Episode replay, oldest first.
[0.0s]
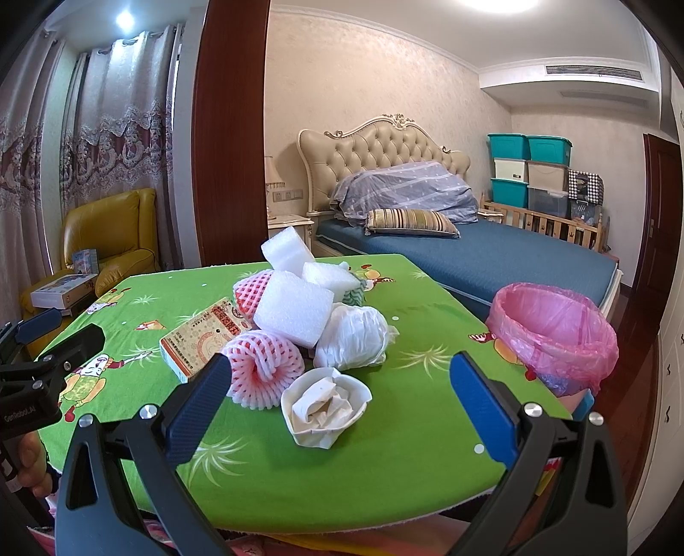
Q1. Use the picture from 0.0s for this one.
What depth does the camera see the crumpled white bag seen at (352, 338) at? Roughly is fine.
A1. 24 cm.

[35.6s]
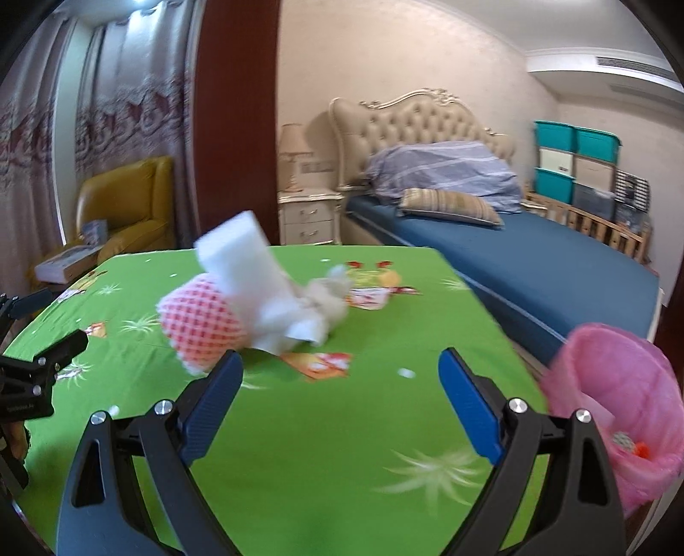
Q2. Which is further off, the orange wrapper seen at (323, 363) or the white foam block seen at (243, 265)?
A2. The orange wrapper.

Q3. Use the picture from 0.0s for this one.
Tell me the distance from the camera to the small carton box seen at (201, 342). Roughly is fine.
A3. 24 cm.

